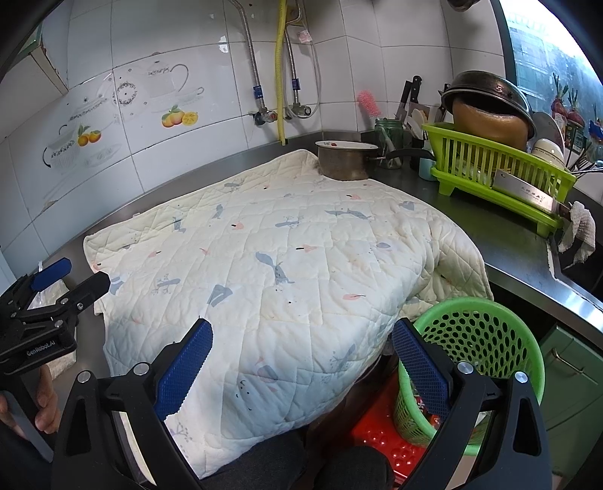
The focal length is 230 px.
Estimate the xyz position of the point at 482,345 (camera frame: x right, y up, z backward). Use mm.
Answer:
(360, -177, -330)

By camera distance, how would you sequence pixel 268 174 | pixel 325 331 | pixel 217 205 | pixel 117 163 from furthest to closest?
pixel 268 174
pixel 217 205
pixel 117 163
pixel 325 331

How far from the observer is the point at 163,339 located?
0.26 m

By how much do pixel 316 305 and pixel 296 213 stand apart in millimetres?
254

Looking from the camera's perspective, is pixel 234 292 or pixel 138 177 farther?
pixel 138 177

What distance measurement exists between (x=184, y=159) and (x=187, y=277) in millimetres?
347

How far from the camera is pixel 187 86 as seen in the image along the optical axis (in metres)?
0.42

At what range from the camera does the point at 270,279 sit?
33.3 cm

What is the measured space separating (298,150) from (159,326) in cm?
66.4

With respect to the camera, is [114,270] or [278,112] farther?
[278,112]

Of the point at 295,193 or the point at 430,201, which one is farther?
the point at 295,193

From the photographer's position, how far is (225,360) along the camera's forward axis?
9.14 inches

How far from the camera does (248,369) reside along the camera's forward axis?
0.726 ft

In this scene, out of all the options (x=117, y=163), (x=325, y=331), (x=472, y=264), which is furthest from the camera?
(x=117, y=163)

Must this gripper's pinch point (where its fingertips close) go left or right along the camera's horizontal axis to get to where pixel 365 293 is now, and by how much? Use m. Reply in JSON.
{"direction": "right", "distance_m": 0.082}

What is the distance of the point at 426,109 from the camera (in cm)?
62.2

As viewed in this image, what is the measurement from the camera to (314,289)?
30.7cm

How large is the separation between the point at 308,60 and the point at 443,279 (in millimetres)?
788

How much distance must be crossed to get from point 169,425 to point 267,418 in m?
0.11

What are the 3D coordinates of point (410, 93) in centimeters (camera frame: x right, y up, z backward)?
(40.5, 60.2, -63.0)

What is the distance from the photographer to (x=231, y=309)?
0.30 m

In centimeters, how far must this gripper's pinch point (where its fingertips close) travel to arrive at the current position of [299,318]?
14.7

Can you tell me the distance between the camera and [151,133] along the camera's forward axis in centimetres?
42.3

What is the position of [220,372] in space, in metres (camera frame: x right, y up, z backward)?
(-0.088, -0.127, -0.219)

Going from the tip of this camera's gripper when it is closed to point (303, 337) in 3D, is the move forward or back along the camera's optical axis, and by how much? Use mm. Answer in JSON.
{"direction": "forward", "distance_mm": 121}

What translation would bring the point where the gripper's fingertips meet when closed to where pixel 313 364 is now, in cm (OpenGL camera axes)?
(1.2, -7.8, -9.8)

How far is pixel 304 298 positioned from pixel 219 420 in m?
0.18
